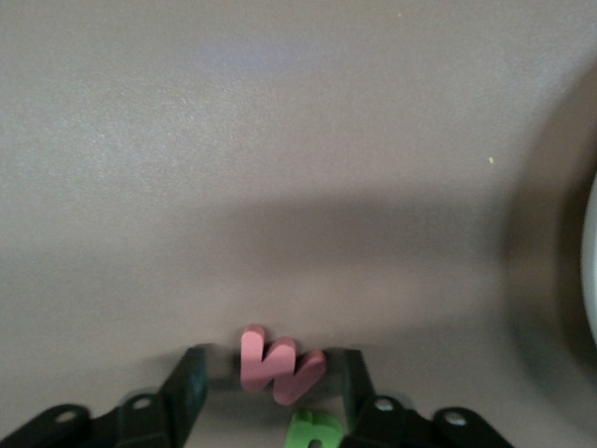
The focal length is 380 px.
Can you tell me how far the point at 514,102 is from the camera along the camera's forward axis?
0.479 ft

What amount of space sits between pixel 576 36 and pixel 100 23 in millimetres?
179

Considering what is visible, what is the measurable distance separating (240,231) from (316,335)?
53 mm

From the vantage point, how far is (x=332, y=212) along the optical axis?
150 mm

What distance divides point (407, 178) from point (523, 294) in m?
0.068

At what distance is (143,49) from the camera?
14.3cm

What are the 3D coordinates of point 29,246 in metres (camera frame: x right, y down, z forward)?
(-0.106, 0.009, 0.151)

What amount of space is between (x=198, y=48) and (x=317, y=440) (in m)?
0.164

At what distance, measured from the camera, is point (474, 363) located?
15.8 centimetres

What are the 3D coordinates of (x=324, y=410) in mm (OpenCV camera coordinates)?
(11, 79, 160)

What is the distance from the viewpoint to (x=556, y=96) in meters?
0.146

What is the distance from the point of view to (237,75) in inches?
5.68

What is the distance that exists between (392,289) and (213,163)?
8.7 cm

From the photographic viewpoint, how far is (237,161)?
0.148 m

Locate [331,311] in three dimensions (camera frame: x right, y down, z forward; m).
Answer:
(0.013, 0.035, 0.155)

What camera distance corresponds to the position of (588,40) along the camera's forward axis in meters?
0.144

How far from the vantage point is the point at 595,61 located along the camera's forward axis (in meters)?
0.145

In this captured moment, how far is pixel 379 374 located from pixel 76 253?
0.132m
